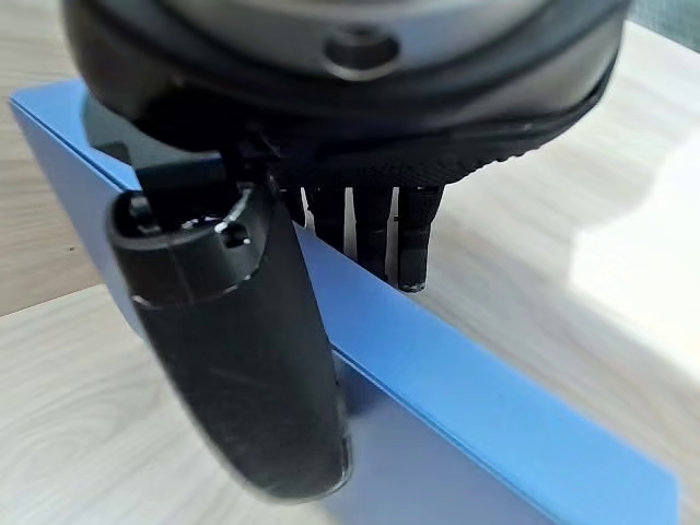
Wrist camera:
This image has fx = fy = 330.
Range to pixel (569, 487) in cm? 7.7 centimeters.
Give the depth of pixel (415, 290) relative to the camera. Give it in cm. 17.0 centimeters.
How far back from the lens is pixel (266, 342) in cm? 6.1 centimeters.
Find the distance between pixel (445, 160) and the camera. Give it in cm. 6.5 centimeters.
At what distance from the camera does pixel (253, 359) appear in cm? 6.1 centimeters.
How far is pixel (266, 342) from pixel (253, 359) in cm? 0.4 centimeters.
